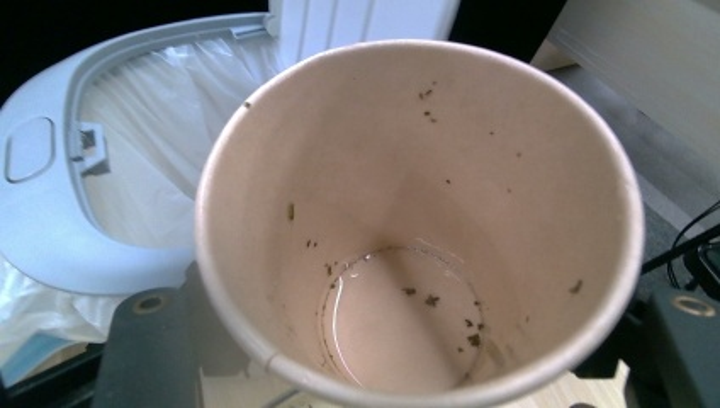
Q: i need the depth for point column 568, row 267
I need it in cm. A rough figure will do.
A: Around 8cm.
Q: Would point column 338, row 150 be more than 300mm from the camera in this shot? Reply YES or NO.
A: NO
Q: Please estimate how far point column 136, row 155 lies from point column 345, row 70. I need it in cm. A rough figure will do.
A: Just about 23cm.
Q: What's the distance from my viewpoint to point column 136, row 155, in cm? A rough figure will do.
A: Looks like 27cm.
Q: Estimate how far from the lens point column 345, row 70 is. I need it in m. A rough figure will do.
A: 0.10m.
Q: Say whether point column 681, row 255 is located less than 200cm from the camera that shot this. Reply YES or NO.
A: YES
